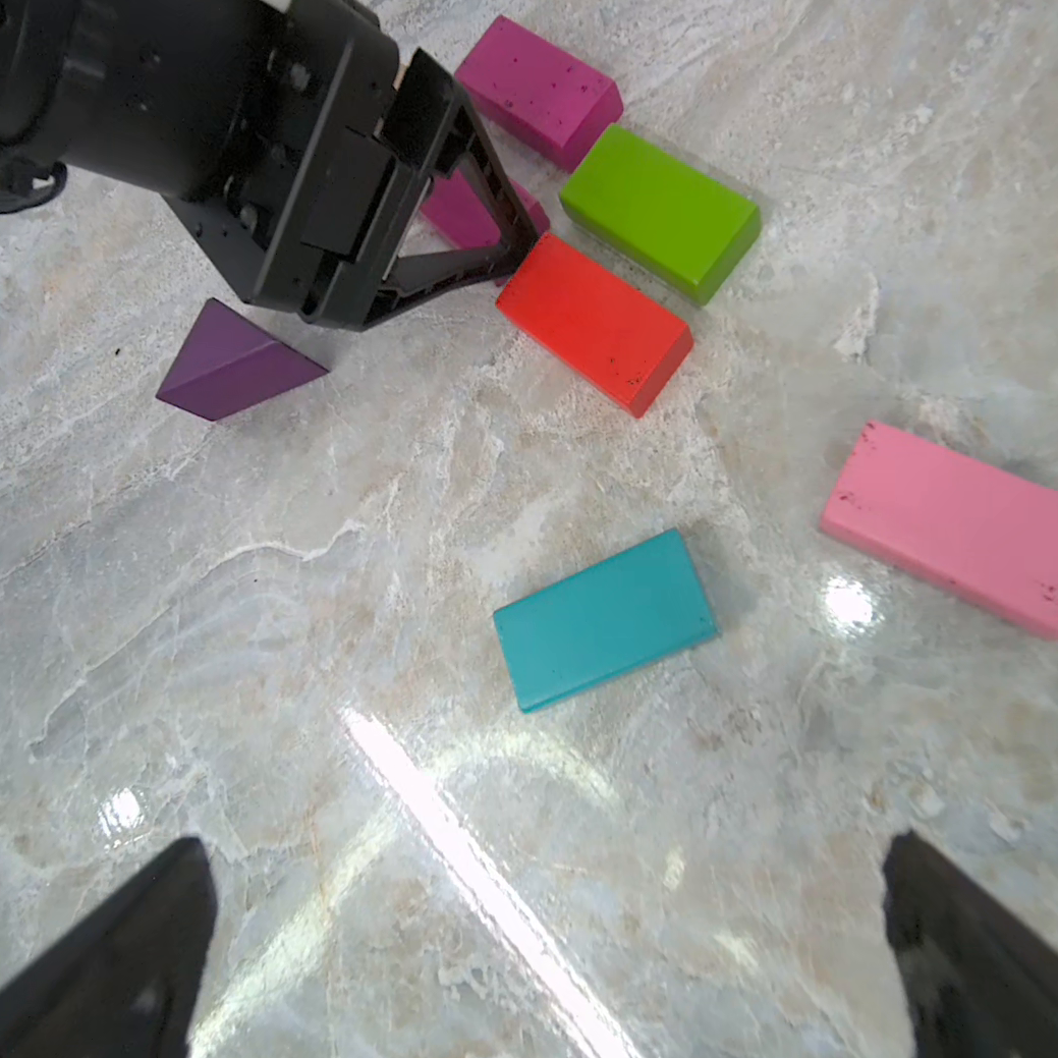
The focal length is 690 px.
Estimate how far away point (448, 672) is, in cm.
22.3
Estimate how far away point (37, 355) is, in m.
0.328
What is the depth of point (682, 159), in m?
0.235
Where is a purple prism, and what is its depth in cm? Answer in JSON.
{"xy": [231, 370], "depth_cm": 24.9}
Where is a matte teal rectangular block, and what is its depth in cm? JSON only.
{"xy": [625, 612], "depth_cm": 19.4}
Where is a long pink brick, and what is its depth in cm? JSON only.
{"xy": [999, 540], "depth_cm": 16.7}
